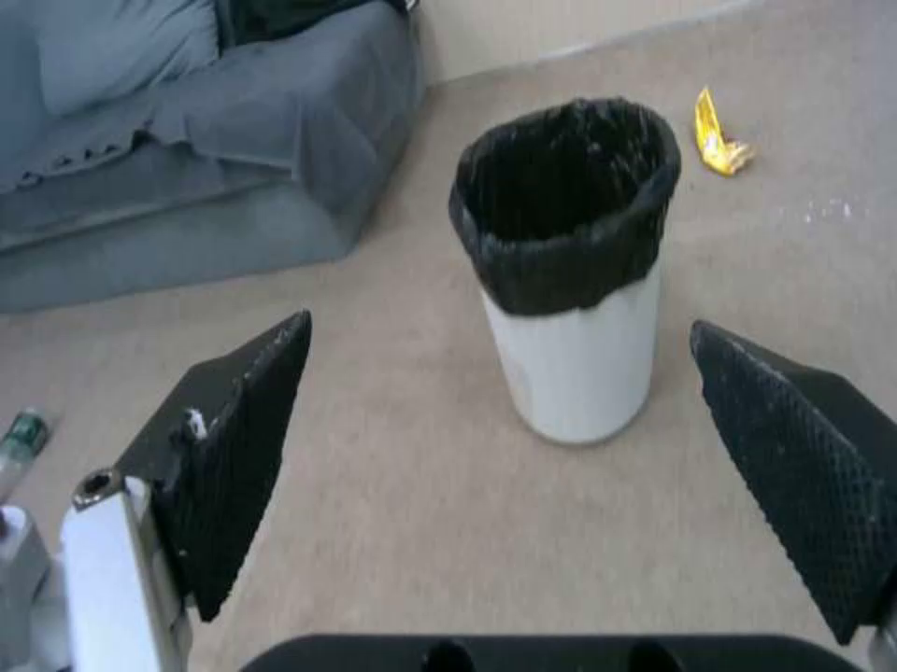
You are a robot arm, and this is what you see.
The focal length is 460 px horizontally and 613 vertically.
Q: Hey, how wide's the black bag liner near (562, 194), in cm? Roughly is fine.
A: 21 centimeters
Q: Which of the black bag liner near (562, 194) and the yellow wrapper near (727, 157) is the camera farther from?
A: the yellow wrapper
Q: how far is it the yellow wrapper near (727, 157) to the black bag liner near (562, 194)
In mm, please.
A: 409 millimeters
